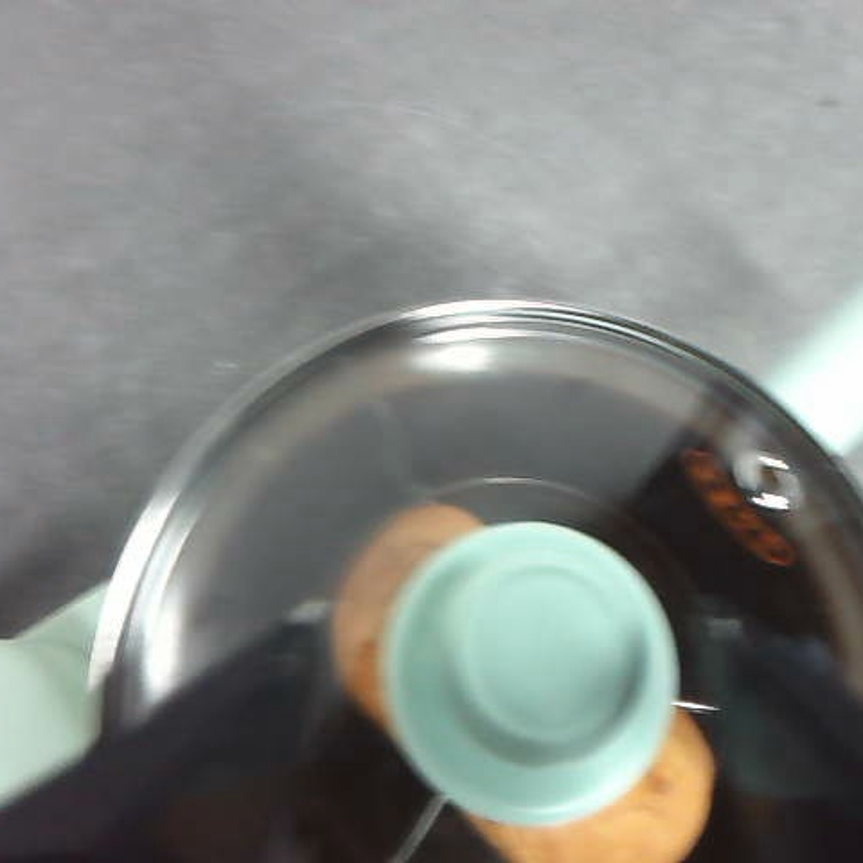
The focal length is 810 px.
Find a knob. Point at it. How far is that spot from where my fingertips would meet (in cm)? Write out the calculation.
Where the fingertips would meet: pixel (517, 628), depth: about 12.3 cm
Knob: pixel (533, 671), depth: about 11.8 cm
Ahead = object depth - fingertip depth = 11.8 - 12.3 = -0.5 cm
Right of the fingertips: about 0.2 cm
Down from the fingertips: about 0.5 cm
Straight-line distance = sqrt(ahead^2 + right^2 + down^2) = sqrt((-0.5)^2 + 0.2^2 + 0.5^2) = 0.7 cm
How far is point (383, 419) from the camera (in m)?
0.194
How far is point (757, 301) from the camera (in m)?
0.350
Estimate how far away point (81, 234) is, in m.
0.344
